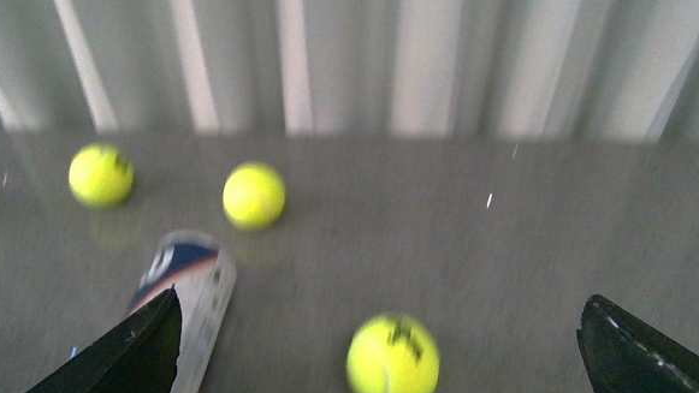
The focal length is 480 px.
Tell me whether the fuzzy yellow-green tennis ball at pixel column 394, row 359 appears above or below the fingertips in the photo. below
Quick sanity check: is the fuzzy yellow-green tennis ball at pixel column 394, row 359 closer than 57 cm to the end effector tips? yes
